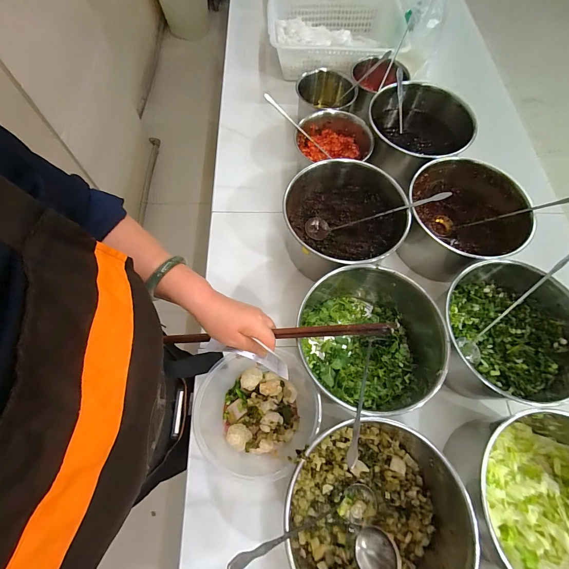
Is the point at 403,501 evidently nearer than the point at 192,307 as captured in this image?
No

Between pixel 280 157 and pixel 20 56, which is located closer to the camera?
pixel 280 157

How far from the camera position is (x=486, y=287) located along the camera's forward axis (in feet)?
1.81

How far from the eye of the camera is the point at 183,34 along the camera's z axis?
81.26 inches

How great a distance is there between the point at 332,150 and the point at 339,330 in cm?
46.4

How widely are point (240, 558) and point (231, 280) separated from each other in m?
0.41

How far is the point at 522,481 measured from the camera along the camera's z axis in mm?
423

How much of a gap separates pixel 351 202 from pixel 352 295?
187 millimetres

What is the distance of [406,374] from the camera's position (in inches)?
19.61

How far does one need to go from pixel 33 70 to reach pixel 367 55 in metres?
1.18

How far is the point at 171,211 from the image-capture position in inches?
64.88

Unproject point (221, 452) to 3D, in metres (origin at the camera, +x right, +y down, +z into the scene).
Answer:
(-0.099, 0.265, 0.479)

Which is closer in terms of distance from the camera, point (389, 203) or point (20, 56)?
point (389, 203)

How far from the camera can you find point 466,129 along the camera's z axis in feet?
2.25

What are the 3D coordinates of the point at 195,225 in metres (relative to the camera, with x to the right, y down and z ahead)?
(-0.479, -0.318, 1.639)

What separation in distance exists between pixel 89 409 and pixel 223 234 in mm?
482

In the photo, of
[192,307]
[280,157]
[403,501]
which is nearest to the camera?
[192,307]

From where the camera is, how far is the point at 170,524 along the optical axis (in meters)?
1.07

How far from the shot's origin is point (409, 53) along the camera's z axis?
0.81 m

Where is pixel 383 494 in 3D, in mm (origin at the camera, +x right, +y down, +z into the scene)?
(146, 310, 446)

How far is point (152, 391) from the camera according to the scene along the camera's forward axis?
27.0 cm

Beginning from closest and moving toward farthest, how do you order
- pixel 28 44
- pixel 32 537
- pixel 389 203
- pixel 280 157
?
1. pixel 32 537
2. pixel 389 203
3. pixel 280 157
4. pixel 28 44

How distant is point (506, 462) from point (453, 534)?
0.12 meters
